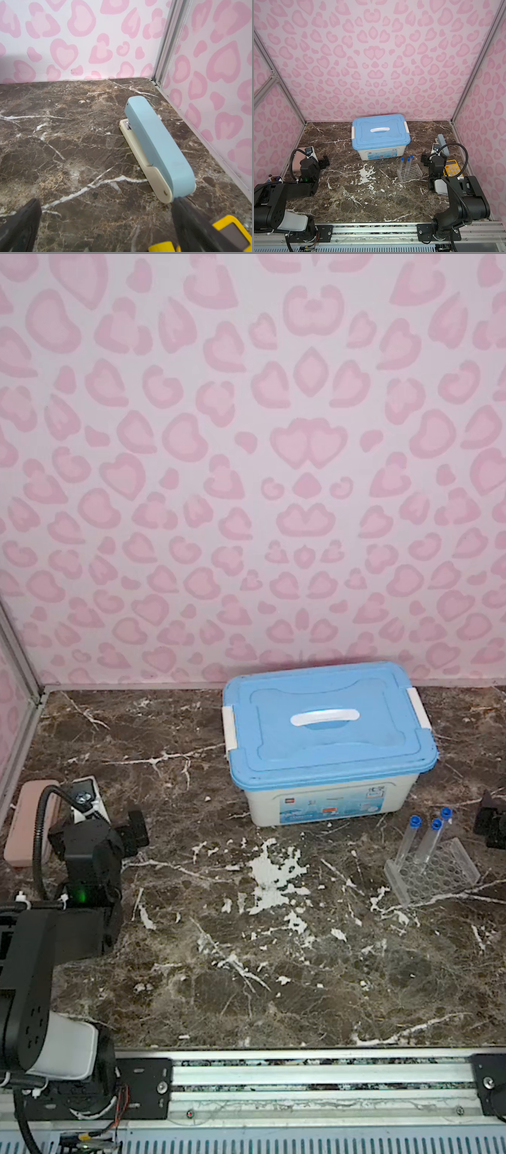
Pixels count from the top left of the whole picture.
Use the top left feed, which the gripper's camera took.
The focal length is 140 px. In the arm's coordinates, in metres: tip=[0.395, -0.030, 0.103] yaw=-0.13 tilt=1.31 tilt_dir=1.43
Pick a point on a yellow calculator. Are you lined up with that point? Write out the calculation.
Yellow calculator: pixel (230, 233)
Going straight down, the gripper lands at: (100, 243)
Offset right in the image ≈ 0.142 m
Offset up in the image ≈ 0.004 m
Image right, in the arm's axes = (cos(yaw), sin(yaw)) = (cos(-0.13), sin(-0.13)) = (0.992, -0.130)
Image up, in the arm's axes = (-sin(yaw), cos(yaw)) = (0.130, 0.992)
Move = offset right × image right + offset up × image up = 0.142 × (0.992, -0.130) + 0.004 × (0.130, 0.992) = (0.141, -0.014) m
Target = tip + move = (0.395, -0.030) + (0.141, -0.014) = (0.536, -0.044) m
Length of the move = √(0.141² + (-0.014)²) = 0.142 m
Lined up (within 0.02 m)? 0.142 ≥ 0.02, so no
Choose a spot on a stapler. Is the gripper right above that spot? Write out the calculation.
Stapler: pixel (157, 144)
Going straight down, the gripper lands at: (100, 243)
Offset right in the image ≈ 0.071 m
Offset up in the image ≈ 0.086 m
Image right, in the arm's axes = (cos(yaw), sin(yaw)) = (cos(-0.13), sin(-0.13)) = (0.992, -0.130)
Image up, in the arm's axes = (-sin(yaw), cos(yaw)) = (0.130, 0.992)
Move = offset right × image right + offset up × image up = 0.071 × (0.992, -0.130) + 0.086 × (0.130, 0.992) = (0.082, 0.076) m
Target = tip + move = (0.395, -0.030) + (0.082, 0.076) = (0.477, 0.046) m
Length of the move = √(0.082² + 0.076²) = 0.112 m
Lined up (within 0.02 m)? 0.112 ≥ 0.02, so no
